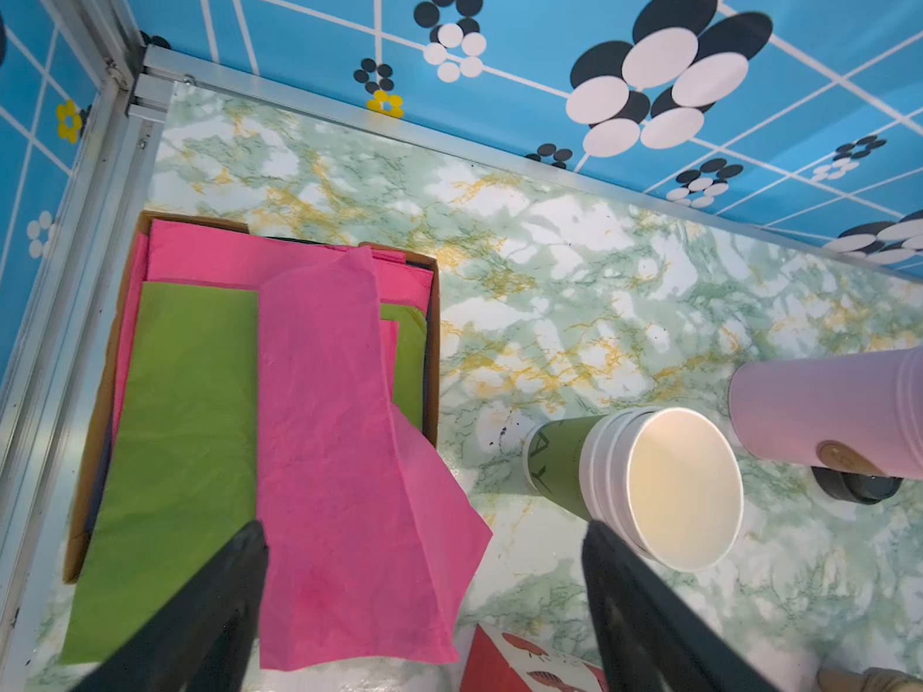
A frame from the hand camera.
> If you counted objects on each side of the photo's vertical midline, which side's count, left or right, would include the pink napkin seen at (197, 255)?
left
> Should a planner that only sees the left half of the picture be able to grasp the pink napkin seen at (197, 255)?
yes
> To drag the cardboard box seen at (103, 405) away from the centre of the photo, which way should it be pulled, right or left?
left
